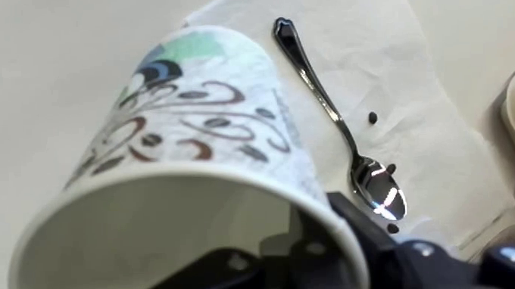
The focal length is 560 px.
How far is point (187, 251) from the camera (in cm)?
19.0
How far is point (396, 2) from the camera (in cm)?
43.6
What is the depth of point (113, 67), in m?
0.326
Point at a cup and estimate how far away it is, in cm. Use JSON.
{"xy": [225, 166], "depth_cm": 11.5}
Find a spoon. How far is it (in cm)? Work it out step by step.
Pixel: (376, 188)
Edge pixels: (274, 37), (402, 218)
Size in the image = √((402 − 274)² + (218 − 37)²) = 222 px
Actual size ≈ 16.3 cm
Depth = focal length × actual size ÷ size in the image = 560 × 16.3 ÷ 222 = 41.1 cm
